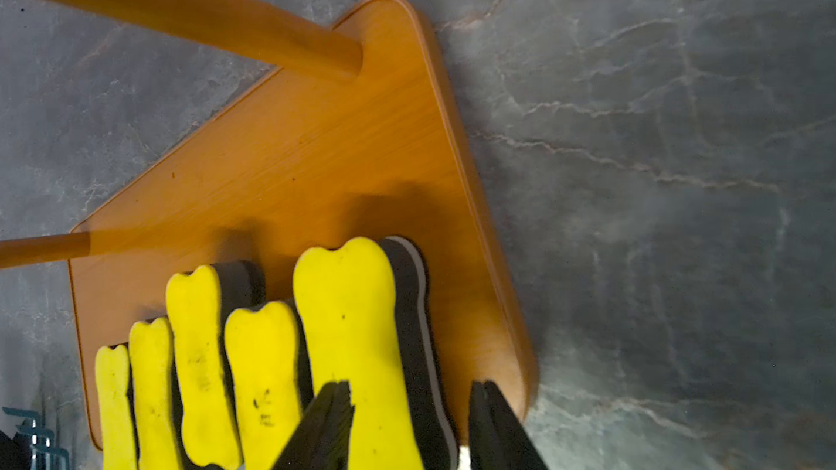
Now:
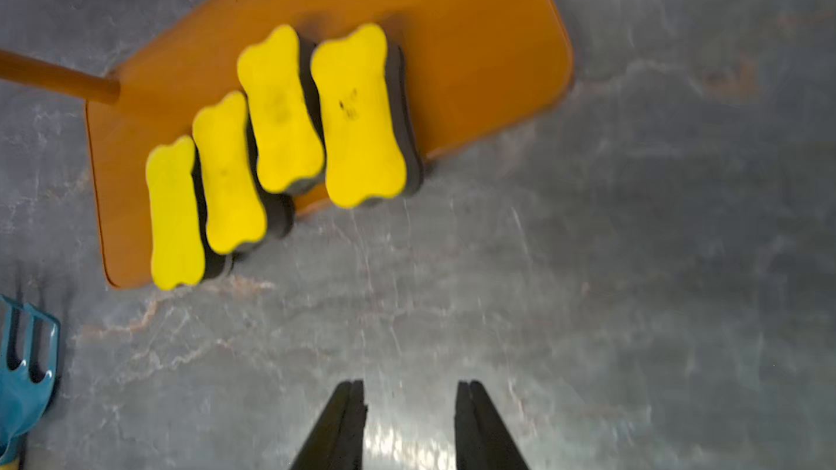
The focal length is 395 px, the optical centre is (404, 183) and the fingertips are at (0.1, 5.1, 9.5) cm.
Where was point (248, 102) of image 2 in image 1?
[174, 343]
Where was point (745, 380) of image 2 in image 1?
out of view
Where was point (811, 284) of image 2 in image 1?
out of view
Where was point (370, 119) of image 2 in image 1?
[283, 435]
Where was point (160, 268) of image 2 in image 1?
out of view
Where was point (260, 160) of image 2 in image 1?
[185, 420]
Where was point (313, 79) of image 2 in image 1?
[227, 357]
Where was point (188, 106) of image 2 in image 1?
[144, 283]
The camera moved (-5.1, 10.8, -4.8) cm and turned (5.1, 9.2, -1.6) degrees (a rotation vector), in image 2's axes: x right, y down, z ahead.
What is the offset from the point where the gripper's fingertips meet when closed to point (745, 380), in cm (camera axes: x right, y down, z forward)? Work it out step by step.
In image 1: out of view, so can't triangulate
Depth by eye ≈ 13.5 cm
Right of the camera ≈ 11.7 cm
Down from the camera ≈ 6.3 cm
Offset = (right, down, depth) - fingertips = (11.7, 6.3, 13.5) - (0.1, 5.1, 9.5) = (11.6, 1.2, 4.0) cm
Between the fingers? no
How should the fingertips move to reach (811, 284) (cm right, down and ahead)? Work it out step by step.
In image 1: out of view, so can't triangulate
Depth by eye ≈ 13.0 cm
Right of the camera ≈ 13.4 cm
Down from the camera ≈ 3.1 cm
Offset = (right, down, depth) - fingertips = (13.4, 3.1, 13.0) - (0.1, 5.1, 9.5) = (13.3, -2.0, 3.5) cm
Between the fingers? no
